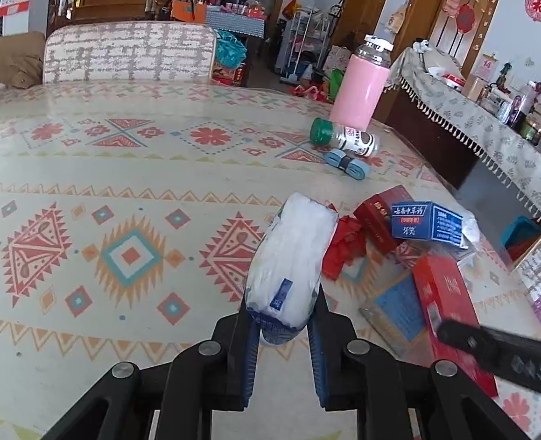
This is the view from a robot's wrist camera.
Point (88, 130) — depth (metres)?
0.327
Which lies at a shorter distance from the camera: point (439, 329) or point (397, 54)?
point (439, 329)
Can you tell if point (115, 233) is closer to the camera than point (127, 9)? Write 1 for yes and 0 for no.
1
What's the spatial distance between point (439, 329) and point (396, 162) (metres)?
0.358
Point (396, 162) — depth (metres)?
0.458
